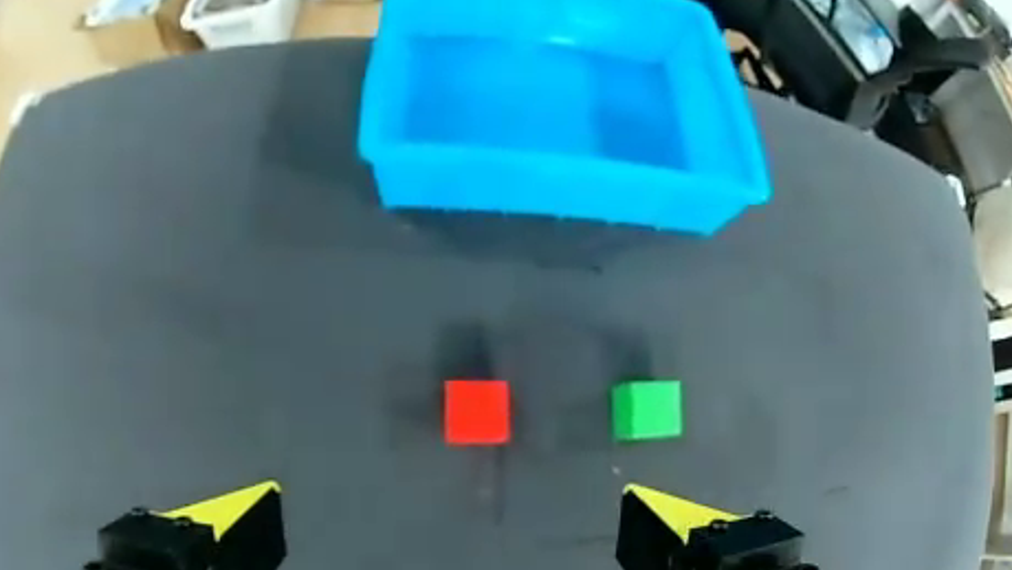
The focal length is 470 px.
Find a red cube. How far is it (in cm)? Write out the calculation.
Pixel: (478, 403)
Edge pixels: (445, 413), (509, 413)
Size in pixels = 509 - 445 = 64 px
Real size: about 3.1 cm
Distance = focal length * real size / size in pixels = 470 * 3.1 / 64 = 22.8 cm
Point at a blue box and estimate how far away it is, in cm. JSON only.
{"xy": [526, 91], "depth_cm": 29.8}
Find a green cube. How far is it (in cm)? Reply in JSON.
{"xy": [643, 403], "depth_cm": 22.9}
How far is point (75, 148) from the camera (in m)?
0.275
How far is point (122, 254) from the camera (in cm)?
25.9
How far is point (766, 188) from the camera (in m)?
0.212
